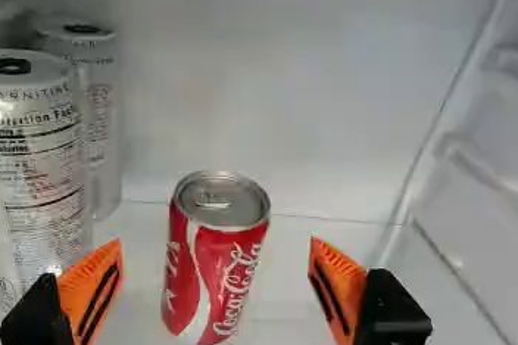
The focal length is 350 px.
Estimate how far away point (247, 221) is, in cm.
18.1
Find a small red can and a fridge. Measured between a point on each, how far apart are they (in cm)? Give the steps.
Small red can: pixel (220, 211), depth ≈ 18.5 cm
Fridge: pixel (399, 22), depth ≈ 28.8 cm
Offset in the image plane ≈ 21.0 cm
Depth offset = 28.8 - 18.5 = 10.3 cm
Straight-line distance = √(offset in the image plane² + depth offset²) = √(21.0² + 10.3²) = 23.4 cm
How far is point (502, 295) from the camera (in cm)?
27.4
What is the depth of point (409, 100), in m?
0.32
